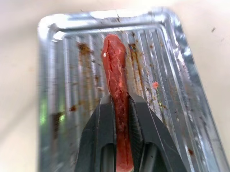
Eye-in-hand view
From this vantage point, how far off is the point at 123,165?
Along the camera's viewing axis, the point at 123,165 is 83 mm out.
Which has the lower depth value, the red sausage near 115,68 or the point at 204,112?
Comparing how far the red sausage near 115,68 and the point at 204,112 are from the camera, the nearer is the red sausage near 115,68.
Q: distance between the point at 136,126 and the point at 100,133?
The direct distance between the point at 136,126 and the point at 100,133 works out to 17 mm.
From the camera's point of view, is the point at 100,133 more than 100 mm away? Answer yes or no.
no
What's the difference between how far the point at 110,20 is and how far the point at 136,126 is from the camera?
From the camera, the point at 110,20 is more distant than the point at 136,126 by 85 mm.
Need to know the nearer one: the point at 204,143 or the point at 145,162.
Looking at the point at 204,143 and the point at 145,162, the camera sits closer to the point at 145,162.
